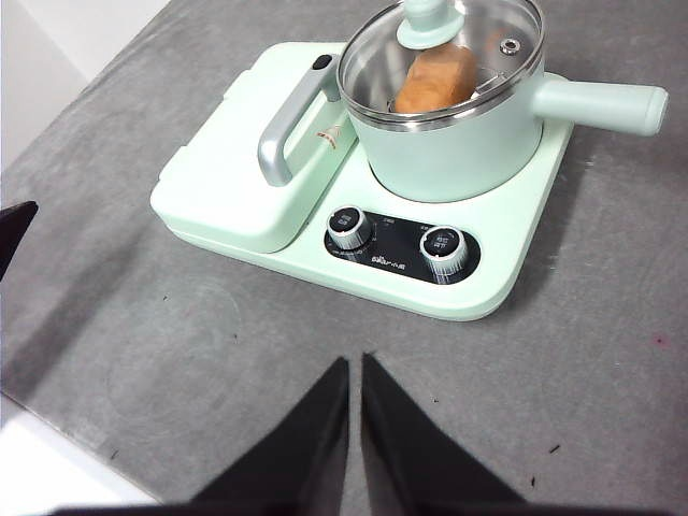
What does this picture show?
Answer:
A pale mint-green two-part cooker with two control knobs sits on a grey surface, with a handled cover on one side and a lidded pot holding an orange-brown item on the other.
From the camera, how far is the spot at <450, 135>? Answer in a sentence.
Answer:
Measured from the camera, the spot at <450, 135> is 33.9 centimeters away.
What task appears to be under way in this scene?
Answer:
An orange-brown food-like item seems to be being cooked, or set up for cooking, on a small countertop cooker.
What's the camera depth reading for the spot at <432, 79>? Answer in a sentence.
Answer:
In this image, the depth of the spot at <432, 79> is roughly 36.3 centimeters.
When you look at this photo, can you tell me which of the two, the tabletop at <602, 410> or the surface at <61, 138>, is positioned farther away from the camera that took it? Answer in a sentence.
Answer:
Depth comparison of the tabletop at <602, 410> and the surface at <61, 138>: the farther is the surface at <61, 138>.
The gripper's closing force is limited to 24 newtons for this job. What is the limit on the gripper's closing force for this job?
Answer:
The gripper's closing force is limited to 24 newtons.
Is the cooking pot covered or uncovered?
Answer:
Covered
